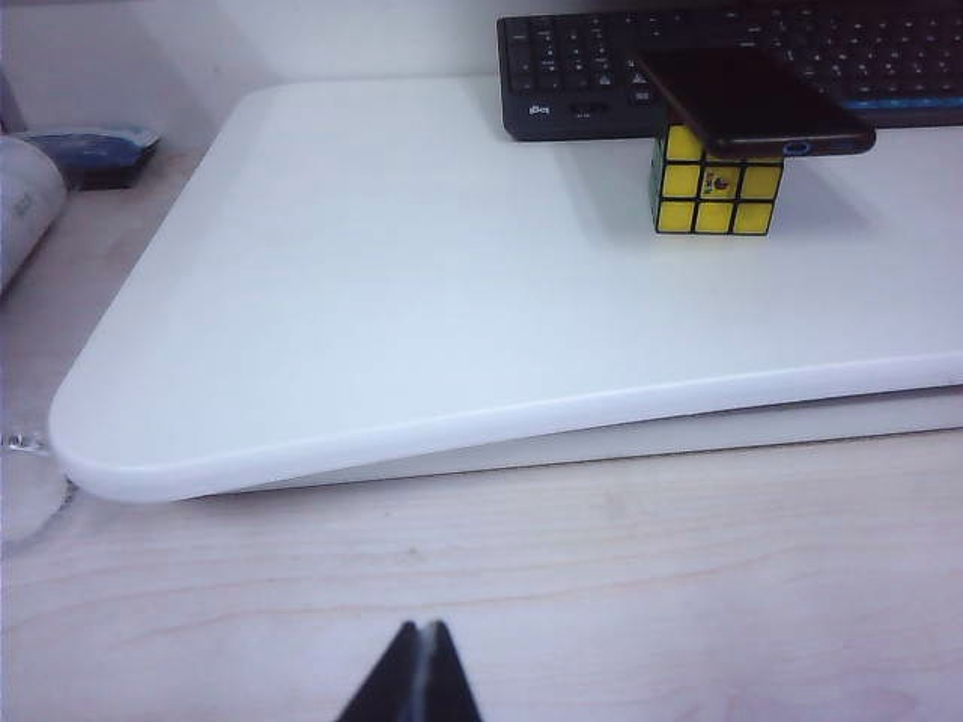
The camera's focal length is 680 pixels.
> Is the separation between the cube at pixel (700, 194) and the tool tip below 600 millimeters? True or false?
True.
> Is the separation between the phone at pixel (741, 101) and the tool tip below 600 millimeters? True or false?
True.
